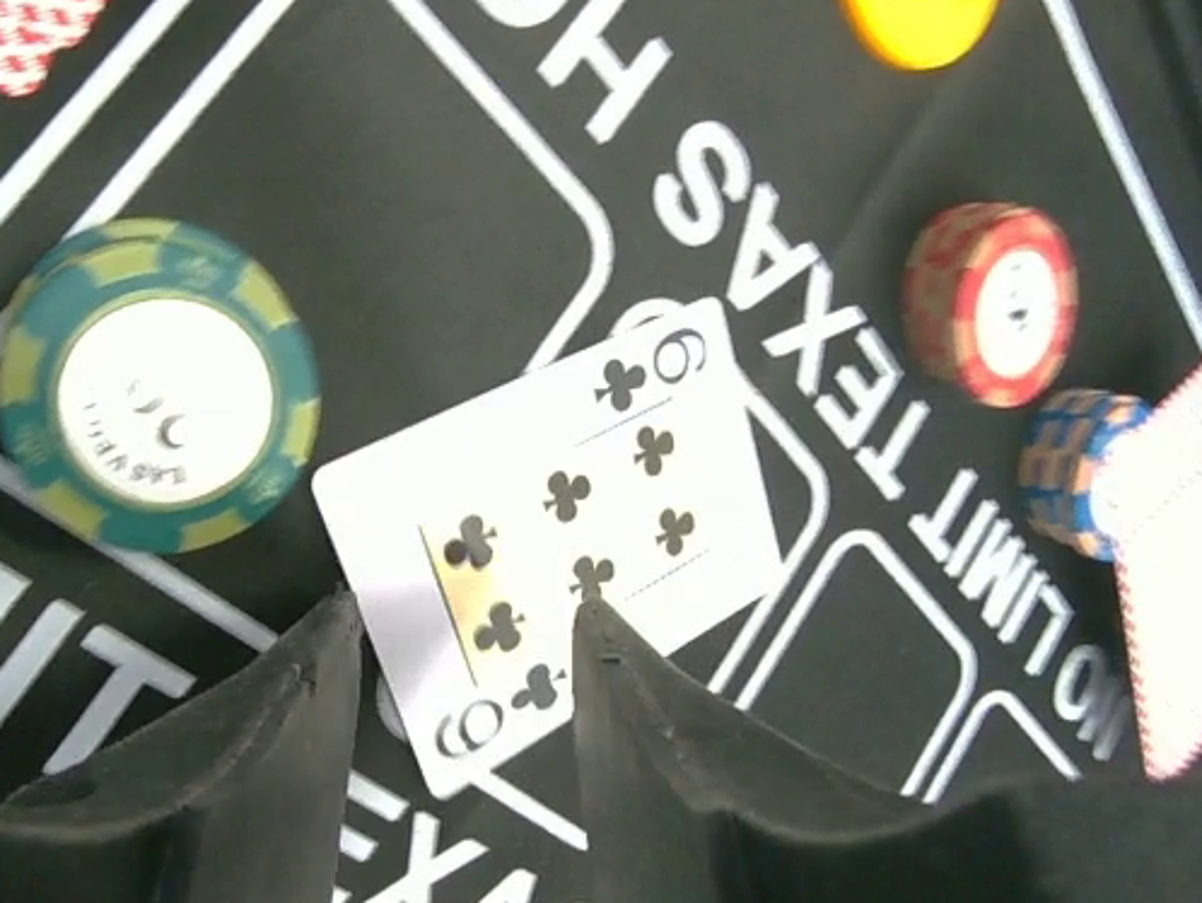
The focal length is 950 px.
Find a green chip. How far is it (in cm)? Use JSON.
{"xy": [158, 387], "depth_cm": 12.0}
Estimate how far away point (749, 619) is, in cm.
20.2
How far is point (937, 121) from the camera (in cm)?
20.6
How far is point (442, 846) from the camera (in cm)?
17.3
